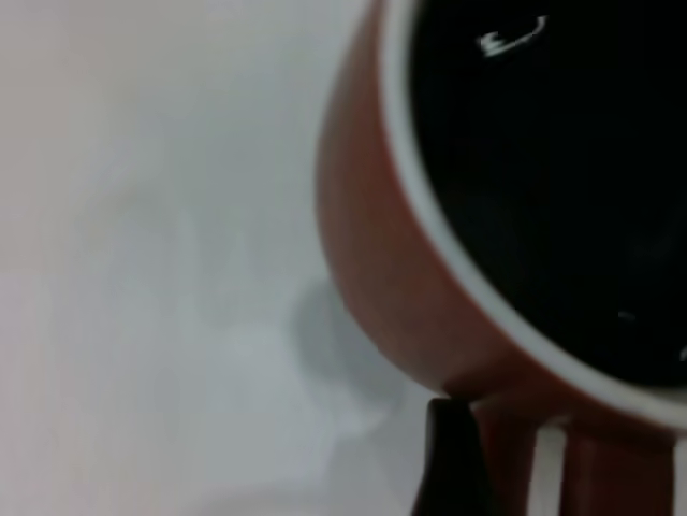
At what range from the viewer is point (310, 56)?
0.576 ft

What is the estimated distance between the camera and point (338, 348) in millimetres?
171

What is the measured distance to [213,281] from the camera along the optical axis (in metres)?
0.170

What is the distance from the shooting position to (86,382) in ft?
0.545

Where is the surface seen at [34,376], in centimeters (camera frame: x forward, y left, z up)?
(16.5, 7.6, -2.8)

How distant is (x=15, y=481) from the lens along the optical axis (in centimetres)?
16.3

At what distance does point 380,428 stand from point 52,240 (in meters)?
0.097

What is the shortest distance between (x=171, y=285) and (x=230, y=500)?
0.057 meters

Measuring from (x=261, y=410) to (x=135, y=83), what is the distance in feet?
0.299

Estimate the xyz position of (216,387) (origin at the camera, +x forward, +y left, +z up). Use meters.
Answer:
(0.168, 0.031, -0.032)

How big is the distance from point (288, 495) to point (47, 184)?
0.100 metres

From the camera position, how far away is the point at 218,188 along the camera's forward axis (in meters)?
0.172

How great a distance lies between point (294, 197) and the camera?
0.567ft

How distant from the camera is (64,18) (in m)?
0.172

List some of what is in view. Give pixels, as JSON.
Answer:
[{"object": "coffee", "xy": [559, 161]}]
